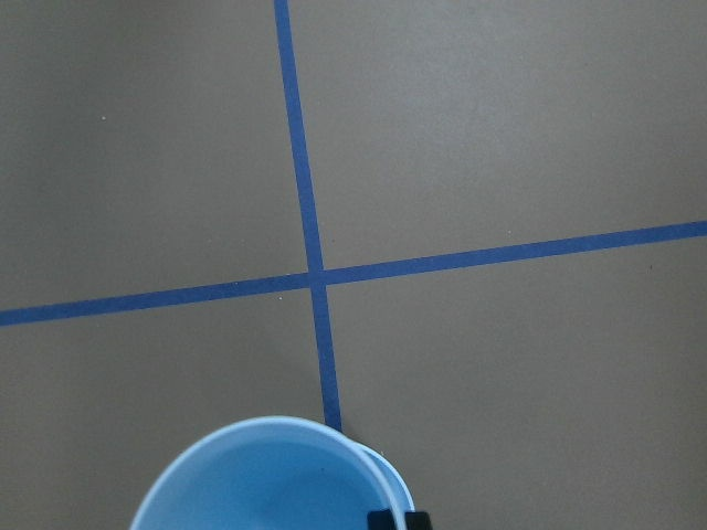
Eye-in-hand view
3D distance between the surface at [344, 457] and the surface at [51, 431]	211 mm.
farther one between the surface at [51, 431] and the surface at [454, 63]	The surface at [454, 63].
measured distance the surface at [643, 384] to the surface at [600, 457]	53 mm.
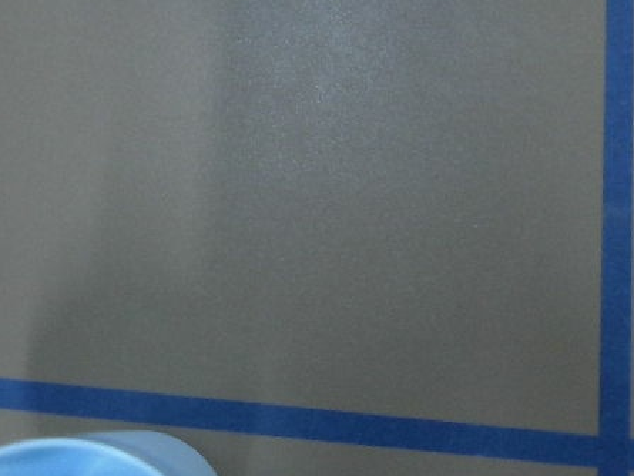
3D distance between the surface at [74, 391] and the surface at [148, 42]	124 mm.
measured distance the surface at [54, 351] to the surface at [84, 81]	94 mm.
